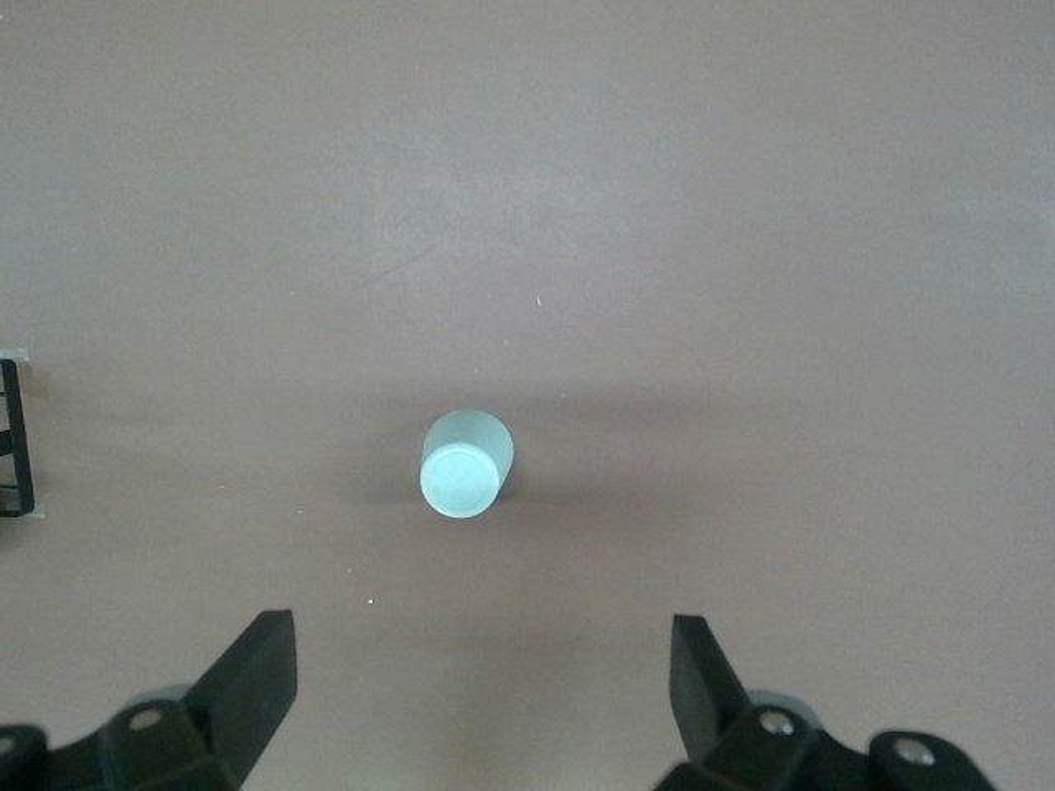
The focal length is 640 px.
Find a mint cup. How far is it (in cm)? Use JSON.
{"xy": [467, 454], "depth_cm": 44.6}
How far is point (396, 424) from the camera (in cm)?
53.1
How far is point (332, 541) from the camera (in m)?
0.549
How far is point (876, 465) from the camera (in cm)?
54.7
